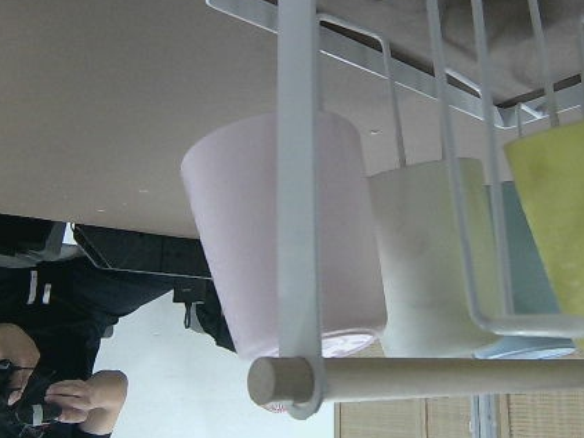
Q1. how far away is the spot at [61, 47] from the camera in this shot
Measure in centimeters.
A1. 35.1 cm.

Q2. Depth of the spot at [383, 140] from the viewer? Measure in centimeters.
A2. Looks like 47.3 cm.

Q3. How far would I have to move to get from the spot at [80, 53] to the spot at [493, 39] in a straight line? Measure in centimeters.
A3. The distance is about 22.1 cm.

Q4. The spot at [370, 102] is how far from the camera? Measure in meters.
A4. It's 0.408 m away.

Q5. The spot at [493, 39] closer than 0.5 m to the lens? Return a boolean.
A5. true

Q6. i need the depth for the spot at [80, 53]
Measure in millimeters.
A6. I'd estimate 355 mm.

